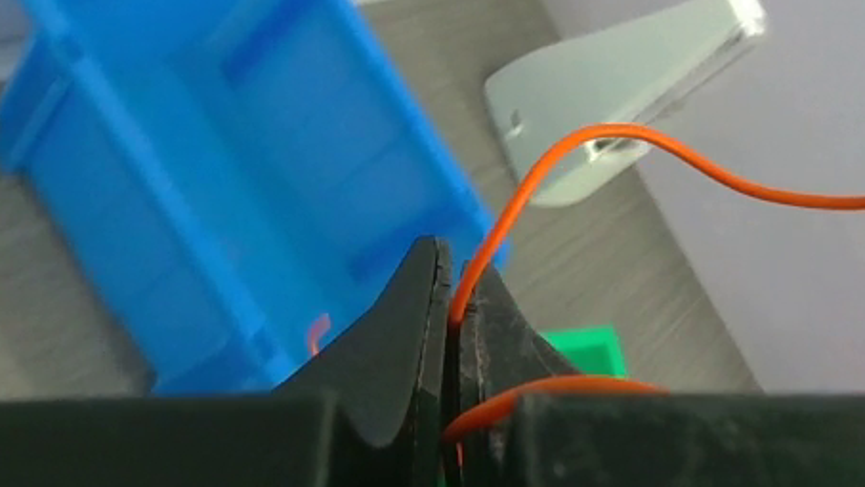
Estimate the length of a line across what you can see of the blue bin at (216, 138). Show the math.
Actual size ~ 17.2 cm
Edge pixels: (63, 232), (368, 31)
Size in the image = sqrt((368 - 63)**2 + (232 - 31)**2) = 365 px
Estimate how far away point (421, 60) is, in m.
0.600
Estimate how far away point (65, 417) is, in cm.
3.4
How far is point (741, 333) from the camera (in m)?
0.726
